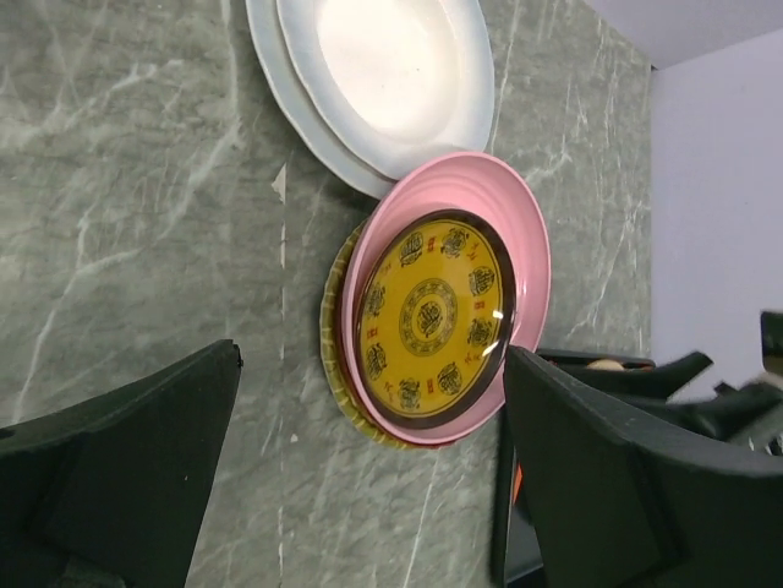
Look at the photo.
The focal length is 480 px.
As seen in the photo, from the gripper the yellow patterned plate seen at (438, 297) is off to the right.
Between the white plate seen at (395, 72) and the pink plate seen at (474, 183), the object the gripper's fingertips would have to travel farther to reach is the white plate.
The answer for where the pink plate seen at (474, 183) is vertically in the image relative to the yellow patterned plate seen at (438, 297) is up.
